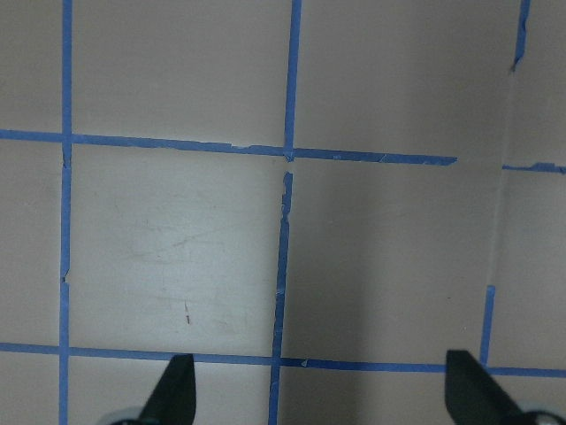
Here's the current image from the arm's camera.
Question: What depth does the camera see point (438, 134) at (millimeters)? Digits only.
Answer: 450

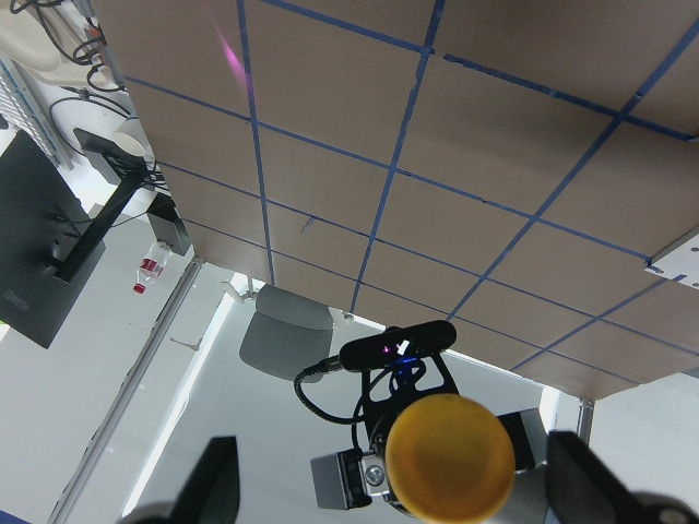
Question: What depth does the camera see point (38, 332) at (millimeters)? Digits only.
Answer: 1194

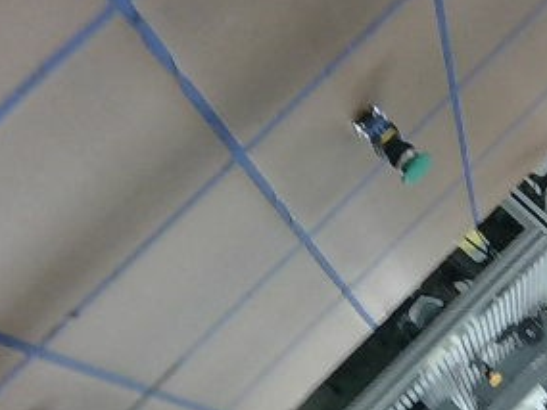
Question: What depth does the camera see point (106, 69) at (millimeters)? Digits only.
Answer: 538

